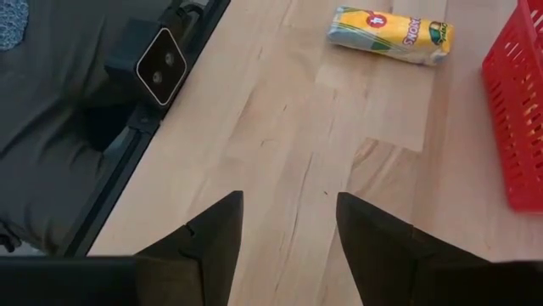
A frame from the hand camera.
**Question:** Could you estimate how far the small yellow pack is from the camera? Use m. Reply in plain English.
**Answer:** The small yellow pack sits about 0.212m away.

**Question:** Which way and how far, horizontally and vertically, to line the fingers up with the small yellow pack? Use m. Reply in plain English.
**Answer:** 0.101m to the right and 0.065m up, then it's aligned.

